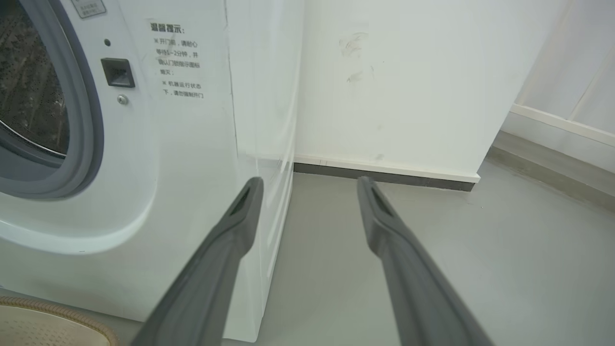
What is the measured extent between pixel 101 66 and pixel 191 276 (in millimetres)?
215

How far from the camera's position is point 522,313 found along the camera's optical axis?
52.5 cm

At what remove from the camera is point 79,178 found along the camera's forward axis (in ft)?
0.843

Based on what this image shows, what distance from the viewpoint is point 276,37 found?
299 millimetres

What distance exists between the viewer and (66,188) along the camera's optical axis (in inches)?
10.60

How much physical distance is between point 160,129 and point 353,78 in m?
0.661

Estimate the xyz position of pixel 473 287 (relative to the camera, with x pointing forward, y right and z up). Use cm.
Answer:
(57.6, 41.7, -29.2)

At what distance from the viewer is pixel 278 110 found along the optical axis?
0.376m

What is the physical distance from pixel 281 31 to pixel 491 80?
710 mm

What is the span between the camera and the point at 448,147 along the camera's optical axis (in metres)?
0.829

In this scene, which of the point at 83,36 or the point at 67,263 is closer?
the point at 83,36

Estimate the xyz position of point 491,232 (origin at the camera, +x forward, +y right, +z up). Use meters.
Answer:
(0.745, 0.591, -0.201)

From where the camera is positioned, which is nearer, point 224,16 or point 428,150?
point 224,16

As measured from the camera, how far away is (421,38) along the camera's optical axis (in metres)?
0.665

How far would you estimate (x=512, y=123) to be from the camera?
1258 mm

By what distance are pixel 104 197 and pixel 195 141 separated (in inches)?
7.03

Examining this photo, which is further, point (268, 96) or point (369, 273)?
point (369, 273)
